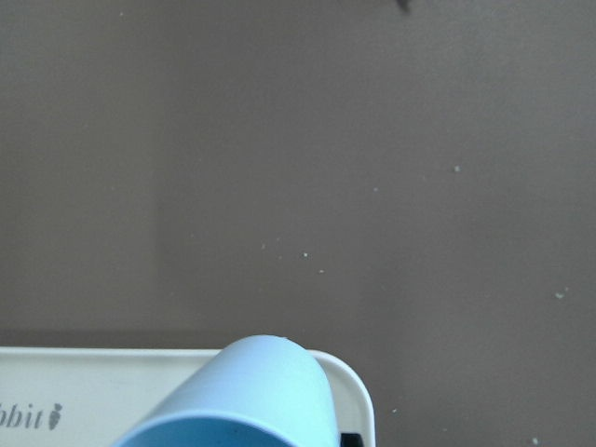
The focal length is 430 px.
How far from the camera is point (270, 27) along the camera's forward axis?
256 millimetres

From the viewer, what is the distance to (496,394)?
22.8 cm

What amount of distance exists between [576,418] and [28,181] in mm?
348

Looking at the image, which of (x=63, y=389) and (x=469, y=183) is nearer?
(x=469, y=183)

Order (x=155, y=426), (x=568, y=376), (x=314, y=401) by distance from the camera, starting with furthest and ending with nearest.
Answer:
(x=568, y=376) → (x=155, y=426) → (x=314, y=401)

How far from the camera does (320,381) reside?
0.556 ft

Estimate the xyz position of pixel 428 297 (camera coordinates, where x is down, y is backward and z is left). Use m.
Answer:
(0.041, -0.236, -0.071)

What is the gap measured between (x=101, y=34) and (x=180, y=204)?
0.399 ft

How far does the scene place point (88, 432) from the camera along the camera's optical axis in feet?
0.860

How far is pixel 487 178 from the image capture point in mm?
233

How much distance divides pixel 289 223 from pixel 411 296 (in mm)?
79

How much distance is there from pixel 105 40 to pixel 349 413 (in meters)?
0.270

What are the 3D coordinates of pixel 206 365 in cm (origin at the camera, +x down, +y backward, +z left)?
(5.3, -15.8, 3.4)

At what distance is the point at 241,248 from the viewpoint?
0.832 ft

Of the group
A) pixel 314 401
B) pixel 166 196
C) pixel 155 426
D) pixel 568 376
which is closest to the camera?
pixel 314 401

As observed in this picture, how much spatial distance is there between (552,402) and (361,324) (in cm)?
10.5

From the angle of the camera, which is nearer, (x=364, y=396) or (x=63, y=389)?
(x=364, y=396)

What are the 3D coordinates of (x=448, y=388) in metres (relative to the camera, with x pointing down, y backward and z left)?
(0.090, -0.232, -0.080)

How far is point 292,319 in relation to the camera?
0.247 m

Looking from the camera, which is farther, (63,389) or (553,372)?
(63,389)

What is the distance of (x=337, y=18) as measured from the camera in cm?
24.9

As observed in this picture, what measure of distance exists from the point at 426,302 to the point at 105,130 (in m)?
0.219

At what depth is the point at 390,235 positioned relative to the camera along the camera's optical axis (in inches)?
9.45
